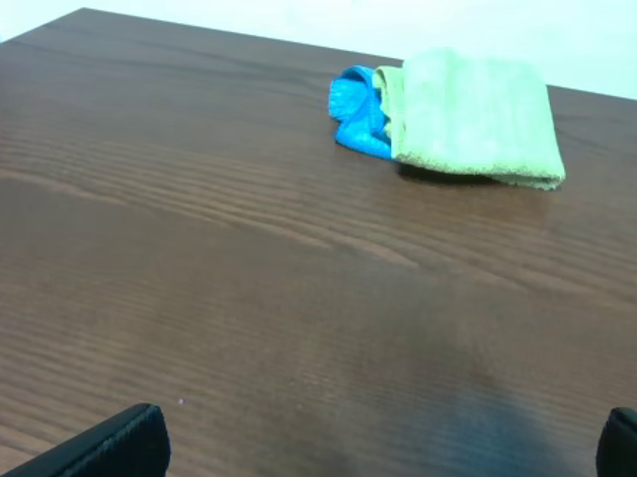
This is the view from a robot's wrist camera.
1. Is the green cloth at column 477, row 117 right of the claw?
Yes.
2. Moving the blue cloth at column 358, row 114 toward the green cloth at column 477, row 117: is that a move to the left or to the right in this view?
Right.
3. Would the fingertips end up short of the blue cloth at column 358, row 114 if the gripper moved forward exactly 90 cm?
No.
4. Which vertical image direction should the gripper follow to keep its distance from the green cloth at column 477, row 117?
Down.
